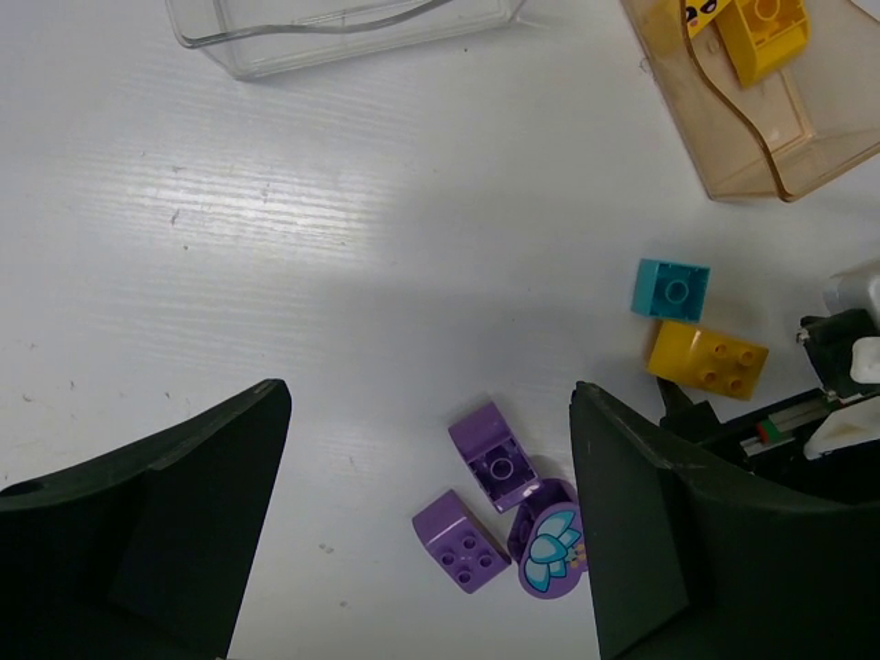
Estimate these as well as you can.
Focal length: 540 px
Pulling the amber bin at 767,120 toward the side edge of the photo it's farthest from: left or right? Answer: Left.
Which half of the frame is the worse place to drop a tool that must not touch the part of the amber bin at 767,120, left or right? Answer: Right.
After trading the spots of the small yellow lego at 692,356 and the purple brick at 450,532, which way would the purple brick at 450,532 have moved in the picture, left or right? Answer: Right.
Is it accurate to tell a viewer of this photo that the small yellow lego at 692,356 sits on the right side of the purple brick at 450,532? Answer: Yes.
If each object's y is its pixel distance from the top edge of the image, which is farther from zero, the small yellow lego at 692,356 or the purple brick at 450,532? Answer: The purple brick.
